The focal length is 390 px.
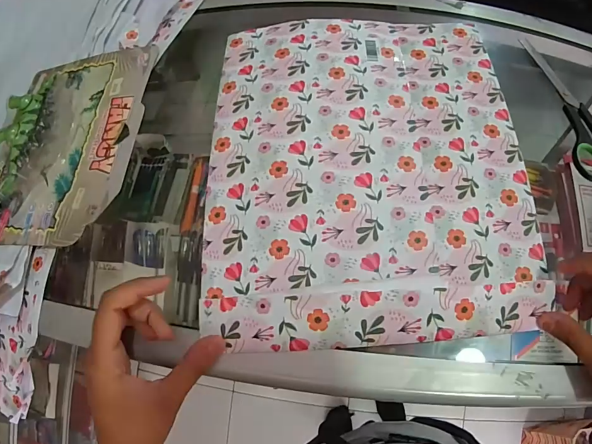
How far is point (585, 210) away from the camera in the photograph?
0.397 meters

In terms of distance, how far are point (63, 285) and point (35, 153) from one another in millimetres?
267

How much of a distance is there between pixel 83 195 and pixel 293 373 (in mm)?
232

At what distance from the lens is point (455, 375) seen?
21.2cm

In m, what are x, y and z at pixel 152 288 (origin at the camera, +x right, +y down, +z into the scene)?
(-0.086, 0.037, 0.216)

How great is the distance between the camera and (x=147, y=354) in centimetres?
24.4

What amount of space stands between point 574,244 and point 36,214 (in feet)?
1.962

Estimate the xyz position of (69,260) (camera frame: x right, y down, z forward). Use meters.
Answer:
(-0.336, 0.045, 0.500)

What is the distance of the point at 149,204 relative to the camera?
54.1cm

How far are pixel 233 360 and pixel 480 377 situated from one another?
15.9 centimetres

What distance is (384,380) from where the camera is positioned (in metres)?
0.220

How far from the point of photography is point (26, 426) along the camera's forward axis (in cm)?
91.8

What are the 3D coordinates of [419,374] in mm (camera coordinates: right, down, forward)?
(75, 93, 217)

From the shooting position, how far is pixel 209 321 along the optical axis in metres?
0.244

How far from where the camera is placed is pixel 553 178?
46.0 centimetres

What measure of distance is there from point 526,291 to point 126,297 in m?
0.249

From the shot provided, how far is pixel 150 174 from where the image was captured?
1.839ft
